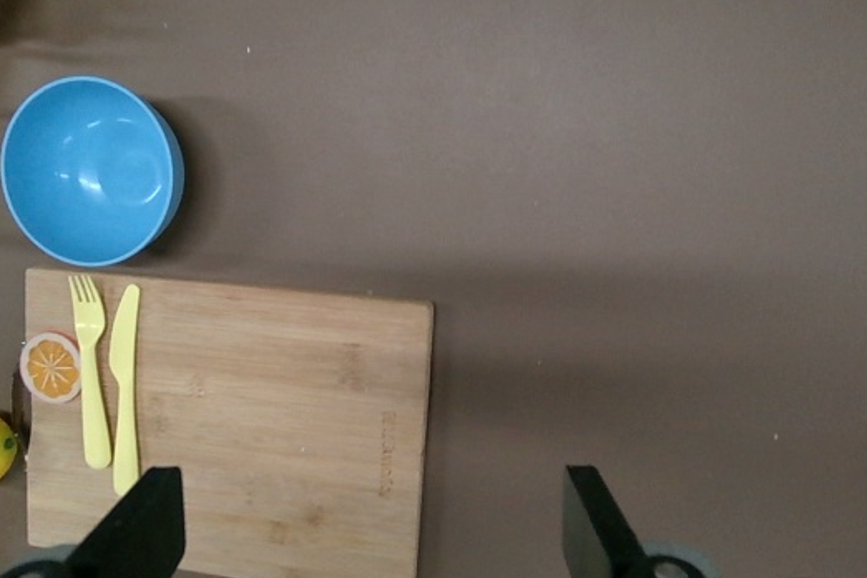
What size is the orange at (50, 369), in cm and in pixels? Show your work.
Physical size ~ 5.7 cm
Edge pixels: (50, 333), (50, 402)
Size in the image = 402 - 333 = 69 px
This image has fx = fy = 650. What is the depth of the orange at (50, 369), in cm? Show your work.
Distance = focal length * physical size / size in the image = 650 * 5.7 / 69 = 53.7 cm
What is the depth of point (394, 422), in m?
0.48
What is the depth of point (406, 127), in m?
0.47
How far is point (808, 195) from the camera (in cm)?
43.9
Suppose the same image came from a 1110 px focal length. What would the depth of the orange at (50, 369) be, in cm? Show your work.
Distance = focal length * physical size / size in the image = 1110 * 5.7 / 69 = 91.7 cm
